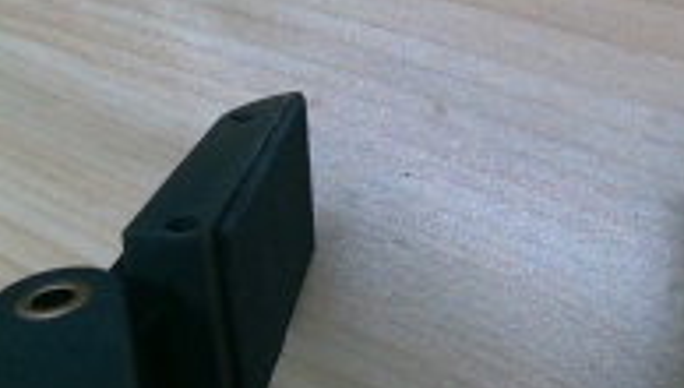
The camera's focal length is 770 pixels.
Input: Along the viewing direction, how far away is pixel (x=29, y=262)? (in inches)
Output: 4.5 in.
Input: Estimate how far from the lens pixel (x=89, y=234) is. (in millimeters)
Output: Looks like 115 mm.
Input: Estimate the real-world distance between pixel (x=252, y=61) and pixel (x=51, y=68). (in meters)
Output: roughly 0.032 m
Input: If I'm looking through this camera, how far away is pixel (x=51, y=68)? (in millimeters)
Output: It's 128 mm away.
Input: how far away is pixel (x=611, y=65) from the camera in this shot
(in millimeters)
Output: Close to 116 mm.
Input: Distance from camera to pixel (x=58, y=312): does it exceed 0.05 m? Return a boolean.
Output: true
